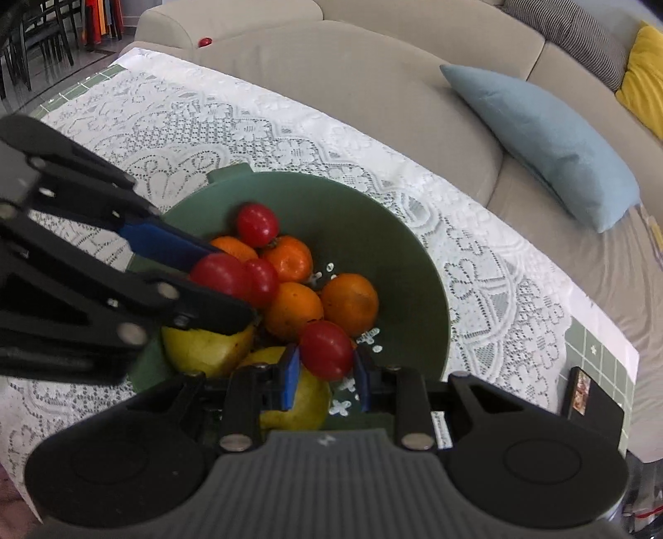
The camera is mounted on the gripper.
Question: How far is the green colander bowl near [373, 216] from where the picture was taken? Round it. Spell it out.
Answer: twenty-two centimetres

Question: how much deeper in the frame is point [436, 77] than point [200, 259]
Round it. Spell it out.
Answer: forty-two centimetres

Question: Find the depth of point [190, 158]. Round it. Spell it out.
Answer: thirty-two centimetres

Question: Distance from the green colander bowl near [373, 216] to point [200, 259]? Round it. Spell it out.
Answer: thirteen centimetres

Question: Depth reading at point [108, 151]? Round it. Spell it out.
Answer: thirty-one centimetres

